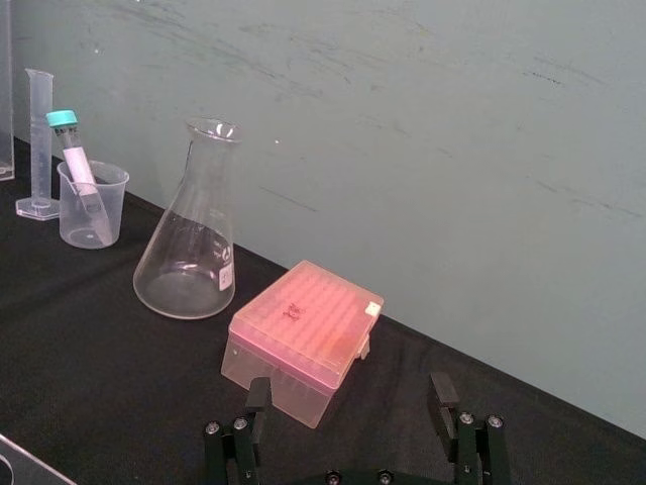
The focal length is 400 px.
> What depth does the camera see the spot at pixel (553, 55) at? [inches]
Around 19.9 in
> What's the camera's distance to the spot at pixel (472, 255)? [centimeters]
Around 62.0 cm
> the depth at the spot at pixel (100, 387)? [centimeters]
Around 25.1 cm
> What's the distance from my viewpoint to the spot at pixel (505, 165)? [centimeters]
Around 56.4 cm
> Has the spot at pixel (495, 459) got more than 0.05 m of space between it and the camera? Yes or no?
Yes
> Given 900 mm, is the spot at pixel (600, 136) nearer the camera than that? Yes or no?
Yes
